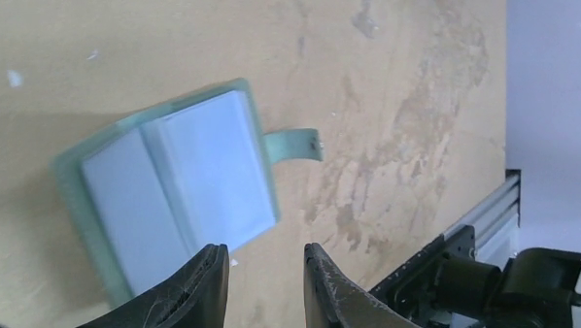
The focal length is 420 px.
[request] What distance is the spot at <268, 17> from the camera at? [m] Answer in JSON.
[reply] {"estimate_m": 0.284}
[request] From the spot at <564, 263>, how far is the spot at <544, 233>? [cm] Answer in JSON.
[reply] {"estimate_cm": 30.5}
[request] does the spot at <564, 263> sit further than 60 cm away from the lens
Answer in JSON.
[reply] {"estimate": false}
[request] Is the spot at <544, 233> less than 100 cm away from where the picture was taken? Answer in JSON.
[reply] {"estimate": true}
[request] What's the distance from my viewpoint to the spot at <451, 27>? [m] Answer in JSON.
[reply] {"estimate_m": 0.478}
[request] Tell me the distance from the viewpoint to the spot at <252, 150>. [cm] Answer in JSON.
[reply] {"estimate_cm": 26.5}
